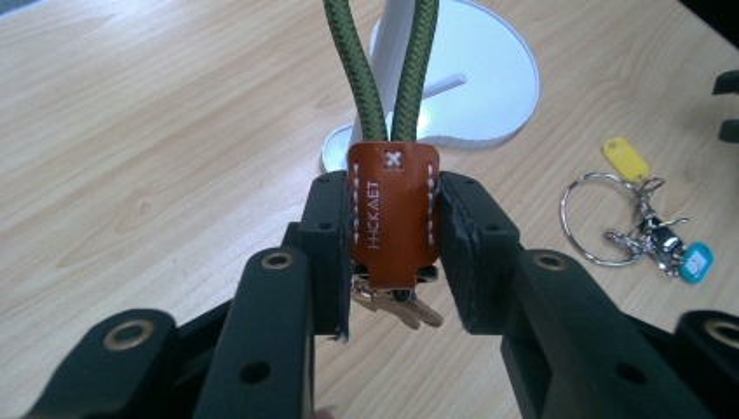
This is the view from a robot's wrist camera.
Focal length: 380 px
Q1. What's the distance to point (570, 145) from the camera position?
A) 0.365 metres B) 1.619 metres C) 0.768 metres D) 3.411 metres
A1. A) 0.365 metres

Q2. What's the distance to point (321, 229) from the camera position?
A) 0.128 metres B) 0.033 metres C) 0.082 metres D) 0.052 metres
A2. C) 0.082 metres

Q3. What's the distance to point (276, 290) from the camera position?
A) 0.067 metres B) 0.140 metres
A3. A) 0.067 metres

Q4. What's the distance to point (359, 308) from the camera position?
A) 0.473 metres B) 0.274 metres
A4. B) 0.274 metres

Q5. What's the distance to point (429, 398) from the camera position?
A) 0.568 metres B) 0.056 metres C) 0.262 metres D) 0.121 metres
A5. C) 0.262 metres

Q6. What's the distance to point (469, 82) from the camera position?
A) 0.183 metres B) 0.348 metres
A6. B) 0.348 metres

